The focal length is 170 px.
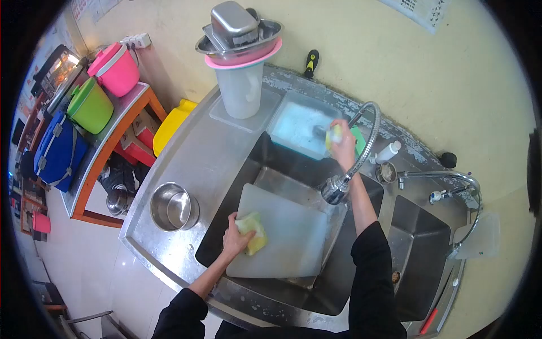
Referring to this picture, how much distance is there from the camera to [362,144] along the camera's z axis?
54.0 centimetres

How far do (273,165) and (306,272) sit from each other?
0.487 metres

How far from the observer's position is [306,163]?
0.675 m

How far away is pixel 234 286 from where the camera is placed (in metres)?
0.373

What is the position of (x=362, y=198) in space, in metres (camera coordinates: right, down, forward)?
(0.201, 0.063, 0.367)

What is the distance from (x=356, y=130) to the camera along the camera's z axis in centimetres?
54.2

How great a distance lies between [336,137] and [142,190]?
0.576m

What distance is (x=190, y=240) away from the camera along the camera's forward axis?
408 mm

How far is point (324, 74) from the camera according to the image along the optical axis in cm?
47.4

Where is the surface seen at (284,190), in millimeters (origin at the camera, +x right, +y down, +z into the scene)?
(38, 83, 789)

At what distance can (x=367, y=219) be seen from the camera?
13.87 inches

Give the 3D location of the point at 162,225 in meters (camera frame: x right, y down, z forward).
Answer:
(-0.344, 0.162, 0.426)

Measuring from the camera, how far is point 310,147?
51.2 cm

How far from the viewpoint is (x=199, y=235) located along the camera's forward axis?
41.9cm
